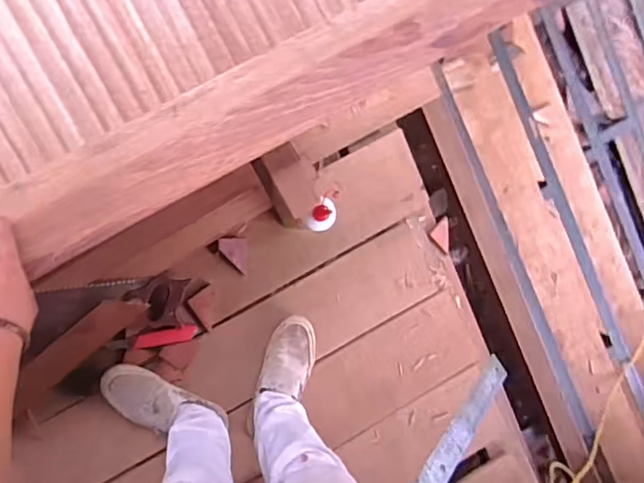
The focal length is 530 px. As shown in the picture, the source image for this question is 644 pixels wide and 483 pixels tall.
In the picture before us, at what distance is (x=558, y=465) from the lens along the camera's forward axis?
153.1 centimetres

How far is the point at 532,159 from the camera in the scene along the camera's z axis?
1703 millimetres

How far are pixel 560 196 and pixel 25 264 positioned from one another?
5.164ft

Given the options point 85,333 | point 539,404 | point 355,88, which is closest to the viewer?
point 355,88

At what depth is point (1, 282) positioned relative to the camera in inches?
19.73

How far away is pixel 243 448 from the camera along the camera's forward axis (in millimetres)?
1141

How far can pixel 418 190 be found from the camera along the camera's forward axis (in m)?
1.286

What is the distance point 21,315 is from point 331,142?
2.688 feet

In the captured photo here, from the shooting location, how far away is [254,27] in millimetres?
655

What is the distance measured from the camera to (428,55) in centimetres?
69.1

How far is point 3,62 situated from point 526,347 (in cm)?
143.3

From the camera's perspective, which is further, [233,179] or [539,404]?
[539,404]

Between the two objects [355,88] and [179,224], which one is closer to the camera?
[355,88]

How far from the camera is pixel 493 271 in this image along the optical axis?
4.825 feet

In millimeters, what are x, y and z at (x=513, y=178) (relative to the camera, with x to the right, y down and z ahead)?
(543, -183, 1669)

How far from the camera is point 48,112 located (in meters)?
0.581

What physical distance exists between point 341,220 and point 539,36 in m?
1.102

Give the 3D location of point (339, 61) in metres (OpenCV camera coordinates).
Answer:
(0.018, -0.221, 0.671)

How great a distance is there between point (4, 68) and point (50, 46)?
5.8 centimetres

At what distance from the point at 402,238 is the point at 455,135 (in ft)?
1.068

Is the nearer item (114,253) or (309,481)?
(309,481)

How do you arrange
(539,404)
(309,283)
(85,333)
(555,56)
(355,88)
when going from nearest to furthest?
(355,88) → (85,333) → (309,283) → (539,404) → (555,56)

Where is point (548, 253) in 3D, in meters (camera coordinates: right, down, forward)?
(0.659, 0.038, 1.716)
